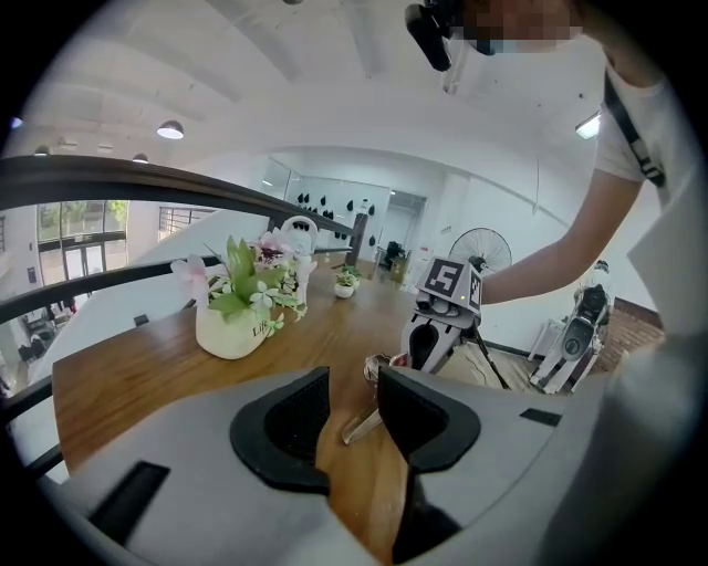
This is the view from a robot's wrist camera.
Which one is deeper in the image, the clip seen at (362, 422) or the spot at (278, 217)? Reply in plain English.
Probably the spot at (278, 217).

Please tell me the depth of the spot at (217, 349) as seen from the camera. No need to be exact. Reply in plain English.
Roughly 7 inches from the viewpoint.

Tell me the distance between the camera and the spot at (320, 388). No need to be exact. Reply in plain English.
About 3 inches from the camera.

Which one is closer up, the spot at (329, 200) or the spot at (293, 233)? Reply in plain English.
It's the spot at (293, 233).

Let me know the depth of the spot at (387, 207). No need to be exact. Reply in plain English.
The spot at (387, 207) sits about 149 inches away.

